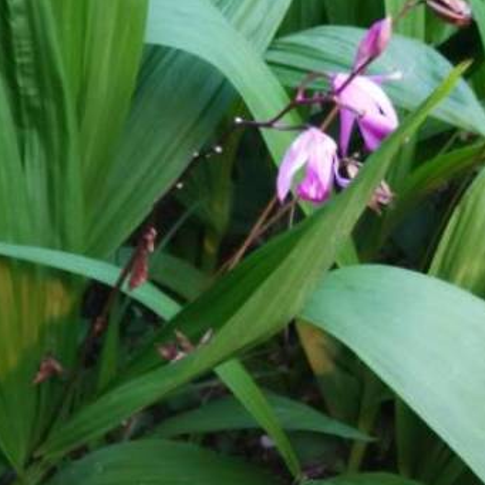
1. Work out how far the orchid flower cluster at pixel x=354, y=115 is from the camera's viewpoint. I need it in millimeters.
913 millimeters
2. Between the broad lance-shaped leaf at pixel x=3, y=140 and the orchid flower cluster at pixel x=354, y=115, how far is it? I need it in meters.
0.15 meters
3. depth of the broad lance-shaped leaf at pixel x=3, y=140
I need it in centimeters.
90 centimeters
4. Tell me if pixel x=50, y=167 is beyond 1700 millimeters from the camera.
no
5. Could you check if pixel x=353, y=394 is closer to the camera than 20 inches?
no
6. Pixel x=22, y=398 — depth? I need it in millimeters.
946 millimeters
